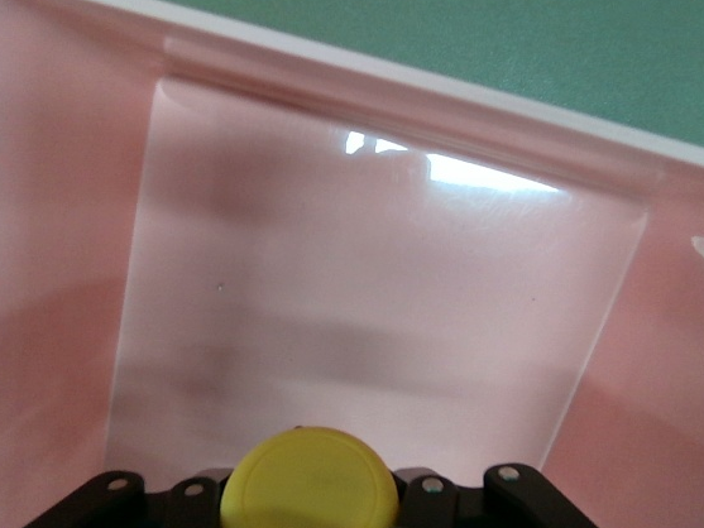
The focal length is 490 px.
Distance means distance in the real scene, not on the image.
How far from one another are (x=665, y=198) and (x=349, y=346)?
0.464 feet

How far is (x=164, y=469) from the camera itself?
0.252m

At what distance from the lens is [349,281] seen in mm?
219

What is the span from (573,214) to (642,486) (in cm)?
10.5

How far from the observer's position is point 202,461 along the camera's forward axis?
24.9 cm

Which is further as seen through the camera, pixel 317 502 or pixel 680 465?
pixel 680 465

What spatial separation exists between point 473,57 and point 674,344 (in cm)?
13.0

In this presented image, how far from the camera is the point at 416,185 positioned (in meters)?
0.206

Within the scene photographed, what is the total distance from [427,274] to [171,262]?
0.116m

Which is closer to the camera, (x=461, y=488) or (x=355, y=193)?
(x=461, y=488)

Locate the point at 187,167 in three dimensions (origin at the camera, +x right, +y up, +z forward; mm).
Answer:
(-71, 42, 212)

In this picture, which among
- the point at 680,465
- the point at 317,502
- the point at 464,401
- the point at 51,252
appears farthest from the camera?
the point at 464,401

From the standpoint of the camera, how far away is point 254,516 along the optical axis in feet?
0.316

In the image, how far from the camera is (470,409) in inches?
9.08

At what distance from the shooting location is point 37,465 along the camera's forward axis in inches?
8.23

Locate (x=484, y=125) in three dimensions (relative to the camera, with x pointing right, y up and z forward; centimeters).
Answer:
(4.1, 4.3, 15.2)

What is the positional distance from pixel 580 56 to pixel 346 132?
9.6 centimetres

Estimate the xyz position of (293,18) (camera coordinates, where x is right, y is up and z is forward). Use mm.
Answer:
(-23, 98, 194)

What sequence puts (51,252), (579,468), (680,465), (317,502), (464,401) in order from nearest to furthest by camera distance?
(317,502), (680,465), (51,252), (579,468), (464,401)

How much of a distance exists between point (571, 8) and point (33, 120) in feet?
0.639

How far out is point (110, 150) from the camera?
0.636 feet

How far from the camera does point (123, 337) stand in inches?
9.29

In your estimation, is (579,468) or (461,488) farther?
(579,468)
